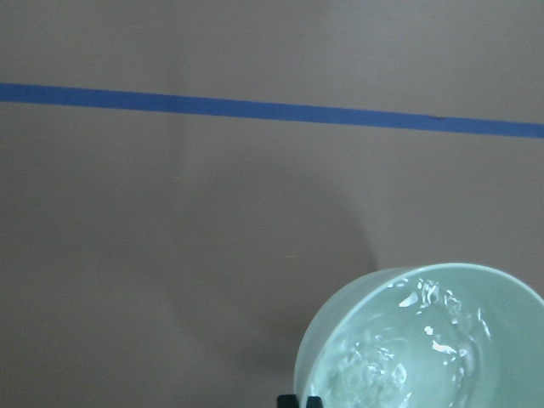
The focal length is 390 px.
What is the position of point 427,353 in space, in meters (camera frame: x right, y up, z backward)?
(0.083, -0.079, -0.210)

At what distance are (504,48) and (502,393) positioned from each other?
218 mm

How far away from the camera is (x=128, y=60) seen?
222 mm

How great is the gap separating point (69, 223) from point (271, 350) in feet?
0.454

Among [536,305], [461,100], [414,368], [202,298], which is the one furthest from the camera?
[461,100]

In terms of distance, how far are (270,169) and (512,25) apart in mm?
196

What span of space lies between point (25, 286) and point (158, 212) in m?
0.081

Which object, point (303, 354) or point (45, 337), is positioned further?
point (45, 337)

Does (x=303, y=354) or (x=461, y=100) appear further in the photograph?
(x=461, y=100)

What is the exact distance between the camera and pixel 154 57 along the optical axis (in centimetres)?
22.5

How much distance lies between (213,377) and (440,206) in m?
0.180

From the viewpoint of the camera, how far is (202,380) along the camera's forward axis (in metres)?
0.233

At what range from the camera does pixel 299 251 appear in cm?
24.3

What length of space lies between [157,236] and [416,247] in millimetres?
163

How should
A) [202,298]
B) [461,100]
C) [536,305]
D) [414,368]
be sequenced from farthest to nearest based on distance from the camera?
1. [461,100]
2. [202,298]
3. [414,368]
4. [536,305]

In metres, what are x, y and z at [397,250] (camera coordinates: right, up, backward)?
(0.081, -0.029, -0.255)

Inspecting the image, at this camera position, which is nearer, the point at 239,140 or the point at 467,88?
the point at 239,140

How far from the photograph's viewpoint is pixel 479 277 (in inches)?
7.88

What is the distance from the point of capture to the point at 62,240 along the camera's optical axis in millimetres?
218

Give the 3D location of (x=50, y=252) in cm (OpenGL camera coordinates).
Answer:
(-12.2, -2.6, -21.7)

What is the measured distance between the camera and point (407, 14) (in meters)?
0.253

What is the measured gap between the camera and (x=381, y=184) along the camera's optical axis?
252mm

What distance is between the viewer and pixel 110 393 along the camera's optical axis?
0.224m
